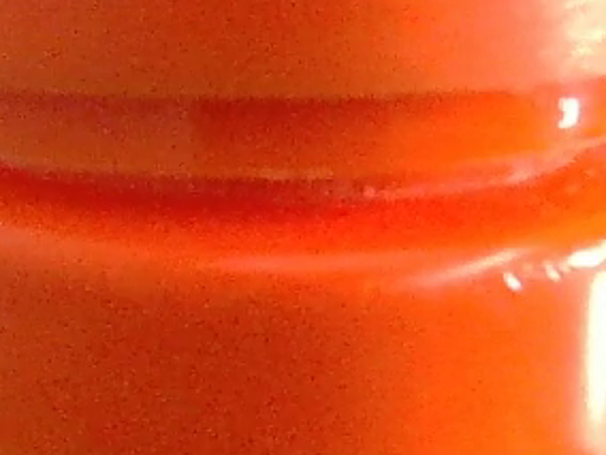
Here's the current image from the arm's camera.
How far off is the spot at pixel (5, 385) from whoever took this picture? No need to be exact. That's 5 cm.
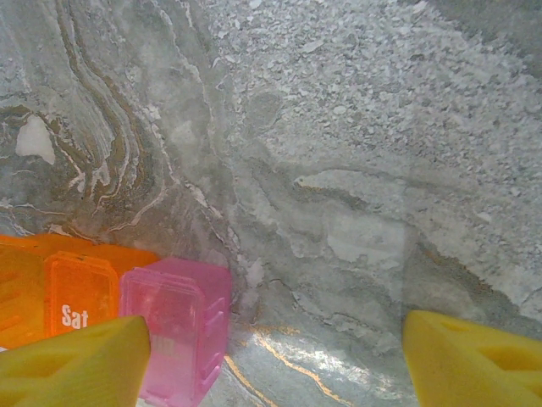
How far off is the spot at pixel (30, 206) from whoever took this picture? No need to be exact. That's 14 cm.
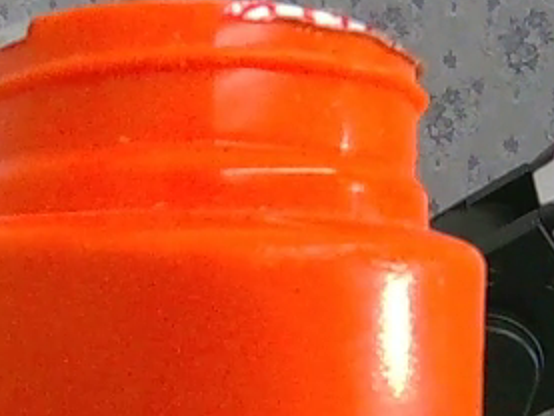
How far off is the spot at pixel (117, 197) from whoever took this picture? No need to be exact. That's 6 cm.
